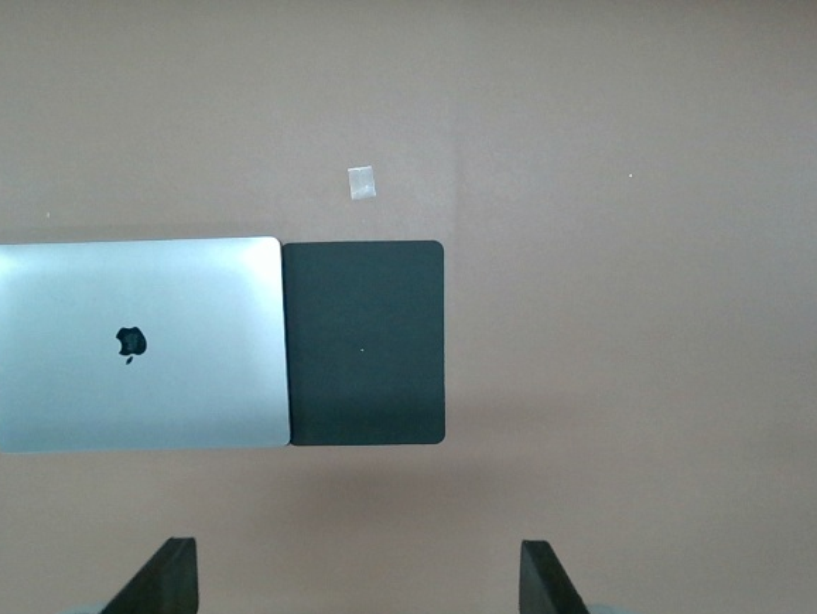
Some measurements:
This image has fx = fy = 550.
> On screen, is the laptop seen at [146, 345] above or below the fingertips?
Above.
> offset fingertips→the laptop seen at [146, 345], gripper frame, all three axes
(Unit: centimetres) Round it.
Left 23 cm; up 3 cm; forward 37 cm.
